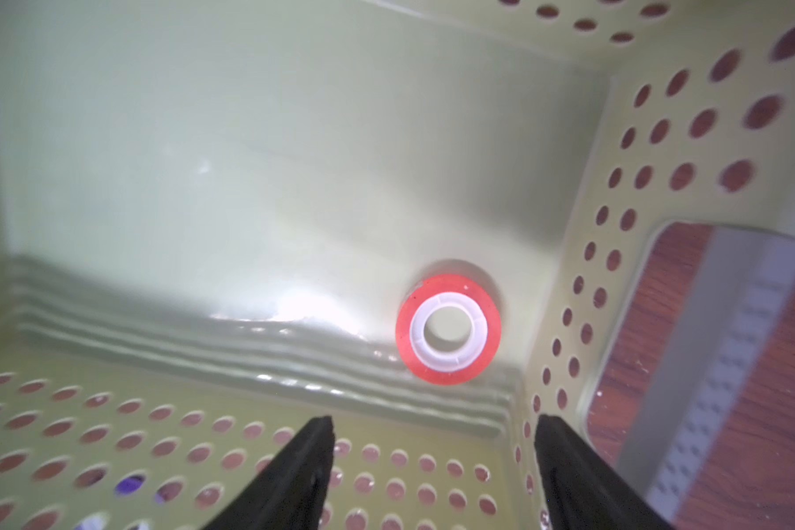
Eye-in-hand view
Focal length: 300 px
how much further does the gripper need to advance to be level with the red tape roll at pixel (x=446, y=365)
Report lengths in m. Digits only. 0.06
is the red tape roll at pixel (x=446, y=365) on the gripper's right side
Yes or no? Yes
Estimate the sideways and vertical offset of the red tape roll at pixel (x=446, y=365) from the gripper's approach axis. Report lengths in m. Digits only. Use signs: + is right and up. 0.01, -0.03
